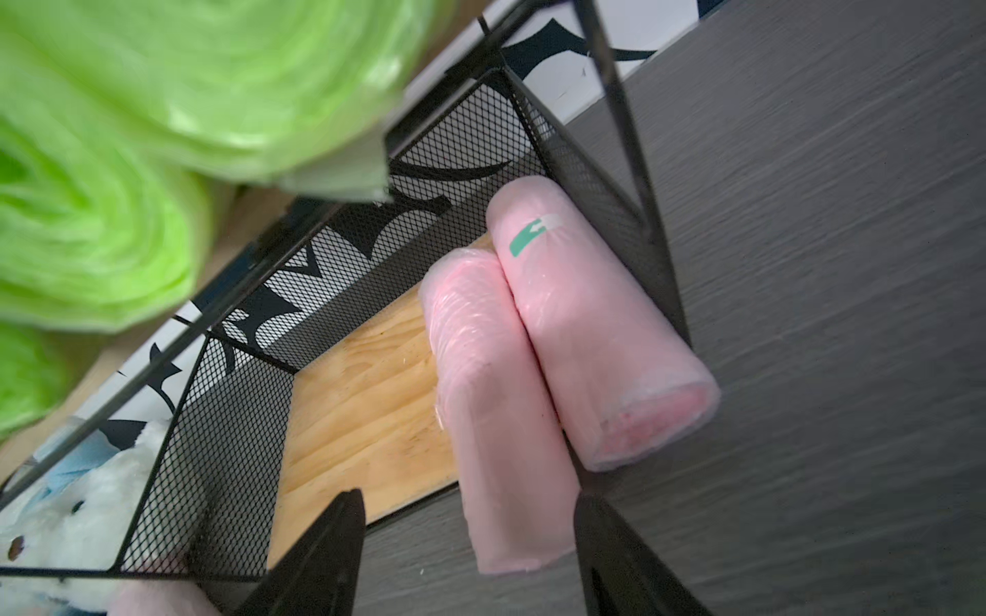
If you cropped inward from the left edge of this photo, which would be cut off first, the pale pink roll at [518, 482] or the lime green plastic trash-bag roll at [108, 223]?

the lime green plastic trash-bag roll

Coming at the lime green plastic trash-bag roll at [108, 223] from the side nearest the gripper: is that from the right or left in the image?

right

